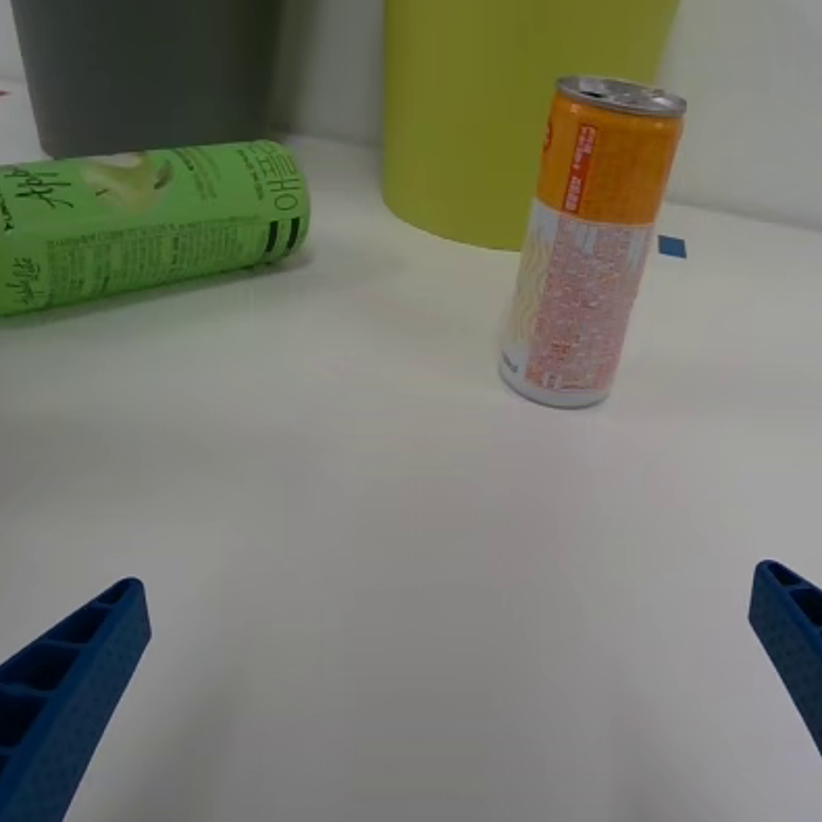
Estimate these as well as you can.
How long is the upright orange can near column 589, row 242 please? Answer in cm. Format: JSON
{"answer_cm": 13.9}
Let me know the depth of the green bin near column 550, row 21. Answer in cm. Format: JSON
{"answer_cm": 43.6}
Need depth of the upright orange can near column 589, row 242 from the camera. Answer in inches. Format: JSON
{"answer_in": 12.6}
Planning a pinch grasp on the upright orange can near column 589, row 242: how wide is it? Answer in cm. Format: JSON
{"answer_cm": 4.9}
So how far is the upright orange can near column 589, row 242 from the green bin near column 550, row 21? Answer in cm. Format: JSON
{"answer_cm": 17.7}
